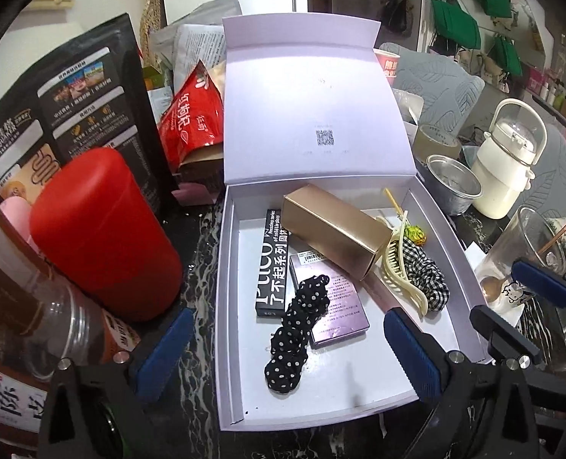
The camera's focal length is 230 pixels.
Depth to the black polka-dot scrunchie located at (295, 325), please. Round it. Write numbers in words.

Sixteen centimetres.

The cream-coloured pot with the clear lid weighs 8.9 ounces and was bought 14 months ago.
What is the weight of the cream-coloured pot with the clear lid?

The cream-coloured pot weighs 8.9 ounces.

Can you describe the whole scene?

A cluttered dark marbled counter has an open box in the middle with small packages and hair ties inside. Around it are a red-lidded jar, a black pouch, a red packet, a small metal bowl and a cream-coloured pot. Dark gripper parts with blue pads reach in from the lower edges.

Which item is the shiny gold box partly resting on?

The shiny gold box is partly resting on a flat purple box.

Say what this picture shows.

An open lilac box holding small cartons and hair accessories sits on a dark marbled surface between gripper fingers.

